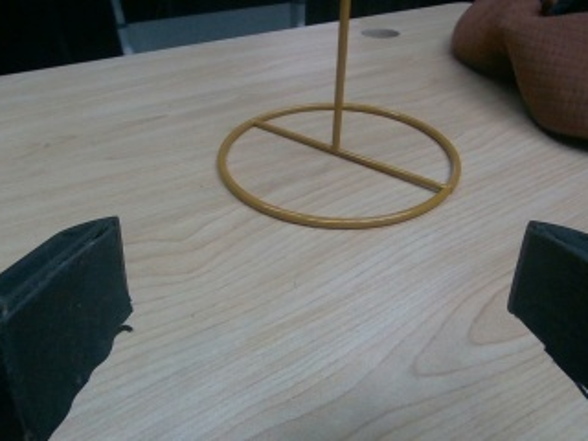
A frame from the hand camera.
The depth of the hat seen at 574,63 is 28 centimeters.
The depth of point 169,344 is 16 centimeters.
The depth of point 324,390 is 15 centimeters.
The depth of point 261,248 is 21 centimeters.
The depth of point 147,144 is 30 centimeters.
The depth of point 45,320 is 6 centimeters.
In the real scene, point 261,248 and the hat seen at 574,63 are separated by 26 centimeters, point to point.
